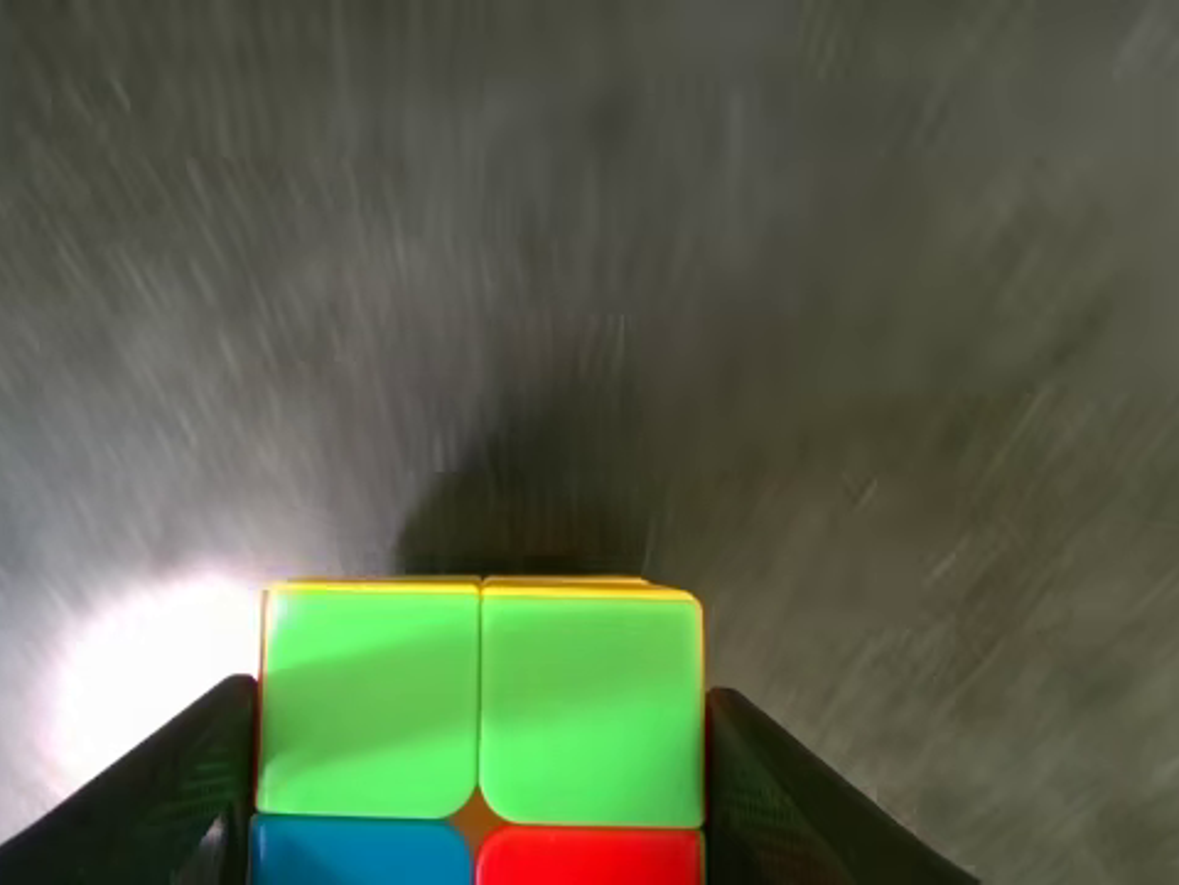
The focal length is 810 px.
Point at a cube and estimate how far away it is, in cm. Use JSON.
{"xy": [372, 640], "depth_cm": 8.6}
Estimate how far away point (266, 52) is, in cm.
16.6
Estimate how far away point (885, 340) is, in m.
0.16
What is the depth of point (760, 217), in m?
0.16
